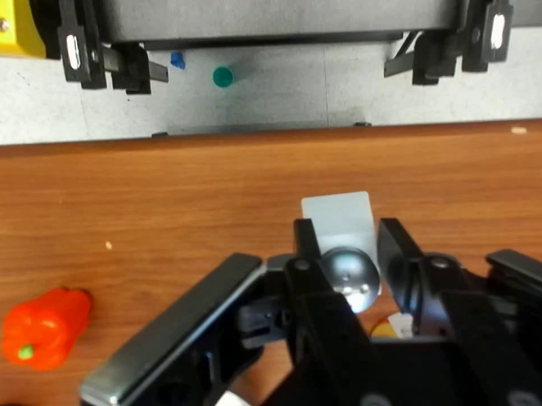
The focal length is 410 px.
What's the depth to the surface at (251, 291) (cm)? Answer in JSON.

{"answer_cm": 11.6}

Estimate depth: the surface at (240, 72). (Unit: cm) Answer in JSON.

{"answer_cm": 100.5}

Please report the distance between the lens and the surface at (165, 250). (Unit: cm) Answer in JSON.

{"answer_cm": 32.5}

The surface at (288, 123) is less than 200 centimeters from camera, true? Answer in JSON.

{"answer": true}

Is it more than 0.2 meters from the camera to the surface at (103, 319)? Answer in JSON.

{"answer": true}

